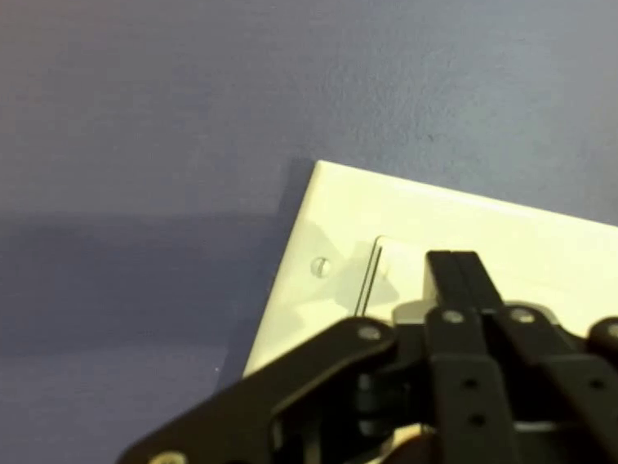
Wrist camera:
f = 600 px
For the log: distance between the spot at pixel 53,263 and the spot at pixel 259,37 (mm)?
117mm.

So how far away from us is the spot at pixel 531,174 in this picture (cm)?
22.5cm.

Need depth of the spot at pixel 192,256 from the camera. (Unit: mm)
223mm.

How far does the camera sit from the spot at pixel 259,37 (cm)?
24.4cm.

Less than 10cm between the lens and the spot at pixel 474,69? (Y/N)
N.

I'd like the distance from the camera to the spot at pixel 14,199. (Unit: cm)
22.9cm.

